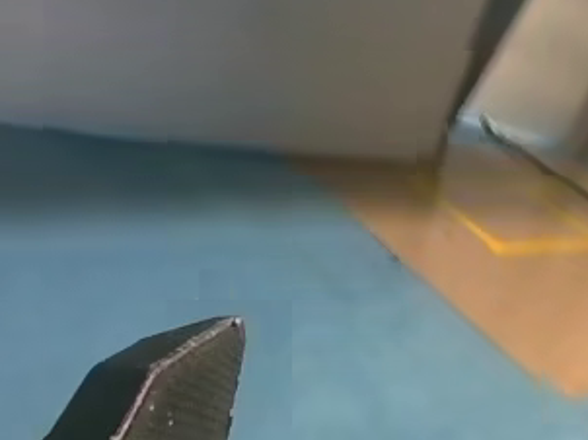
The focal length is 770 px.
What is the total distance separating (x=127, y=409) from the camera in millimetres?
74

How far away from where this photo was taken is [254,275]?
1.495 ft

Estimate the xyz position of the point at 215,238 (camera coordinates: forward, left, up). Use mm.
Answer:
(490, 47, -12)

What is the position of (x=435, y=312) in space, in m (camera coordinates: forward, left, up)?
(0.470, -0.089, -0.058)

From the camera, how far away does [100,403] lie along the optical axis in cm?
7.7

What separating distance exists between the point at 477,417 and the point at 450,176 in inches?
16.46

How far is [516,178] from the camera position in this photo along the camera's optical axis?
83.8 cm

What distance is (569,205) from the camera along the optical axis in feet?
2.60

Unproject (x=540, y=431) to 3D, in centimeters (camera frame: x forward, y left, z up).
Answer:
(37.4, -12.7, -10.9)

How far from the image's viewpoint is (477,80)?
762 mm

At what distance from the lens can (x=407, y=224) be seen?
600 millimetres

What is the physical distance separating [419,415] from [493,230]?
0.32m

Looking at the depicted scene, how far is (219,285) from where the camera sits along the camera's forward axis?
17.15 inches

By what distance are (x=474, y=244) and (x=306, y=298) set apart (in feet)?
0.69

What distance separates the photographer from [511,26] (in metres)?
0.74

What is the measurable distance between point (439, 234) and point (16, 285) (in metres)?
0.33

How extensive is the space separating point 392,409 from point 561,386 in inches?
5.01
